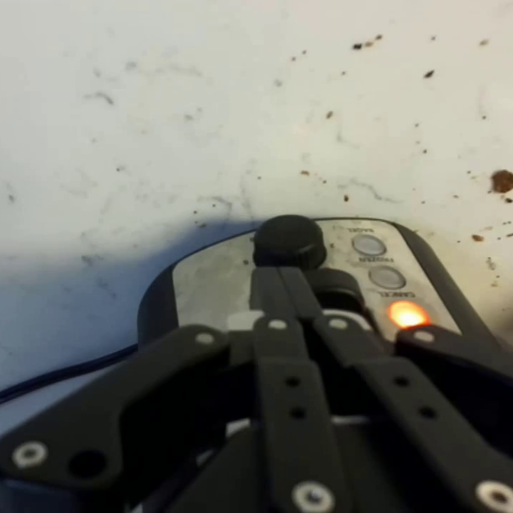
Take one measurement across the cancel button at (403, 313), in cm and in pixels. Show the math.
Actual size ~ 1.3 cm
Edges: (388, 317), (424, 310)
Size in pixels = sqrt((424 - 388)**2 + (317 - 310)**2) = 37 px
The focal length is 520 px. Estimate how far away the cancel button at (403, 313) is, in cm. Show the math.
Distance = focal length * actual size / size in pixels = 520 * 1.3 / 37 = 18.3 cm
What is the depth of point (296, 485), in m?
0.071
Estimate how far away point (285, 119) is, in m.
0.220
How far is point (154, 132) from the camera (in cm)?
21.9
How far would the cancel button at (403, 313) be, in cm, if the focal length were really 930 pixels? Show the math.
Distance = focal length * actual size / size in pixels = 930 * 1.3 / 37 = 32.7 cm
